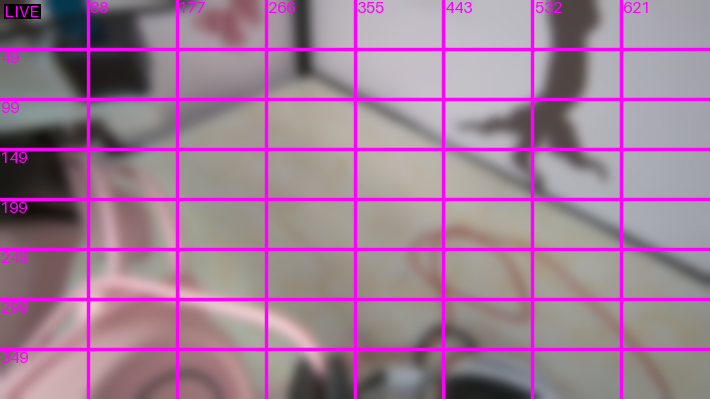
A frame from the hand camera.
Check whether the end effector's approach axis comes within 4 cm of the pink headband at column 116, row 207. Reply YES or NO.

NO

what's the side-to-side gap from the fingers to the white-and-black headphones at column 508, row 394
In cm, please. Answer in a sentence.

It comes to 15.6 cm right.

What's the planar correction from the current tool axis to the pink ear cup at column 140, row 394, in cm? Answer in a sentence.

Slide 6.4 cm left and 2.3 cm down.

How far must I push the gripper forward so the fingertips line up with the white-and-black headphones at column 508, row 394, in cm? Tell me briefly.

Roughly 9.4 cm.

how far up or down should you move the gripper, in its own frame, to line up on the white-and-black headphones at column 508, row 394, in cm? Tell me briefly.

16.2 cm down.

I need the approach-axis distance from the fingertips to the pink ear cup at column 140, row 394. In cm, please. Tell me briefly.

Roughly 0.9 cm.

